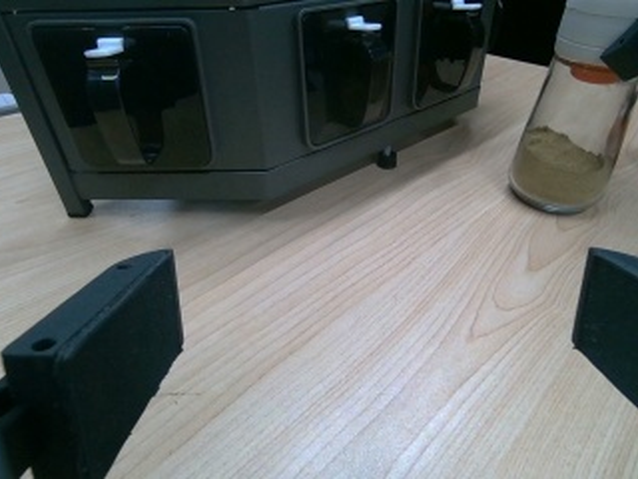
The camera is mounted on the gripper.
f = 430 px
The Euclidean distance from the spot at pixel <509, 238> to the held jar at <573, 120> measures 7.8 centimetres.
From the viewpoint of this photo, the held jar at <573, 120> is 25.1 centimetres away.
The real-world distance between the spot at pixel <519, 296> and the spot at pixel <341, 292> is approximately 9.2 centimetres.
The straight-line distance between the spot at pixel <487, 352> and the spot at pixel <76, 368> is 17.4 centimetres.
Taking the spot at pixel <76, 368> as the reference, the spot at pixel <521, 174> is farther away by 22.2 centimetres.
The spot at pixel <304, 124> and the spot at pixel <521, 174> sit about 14.9 centimetres from each other.
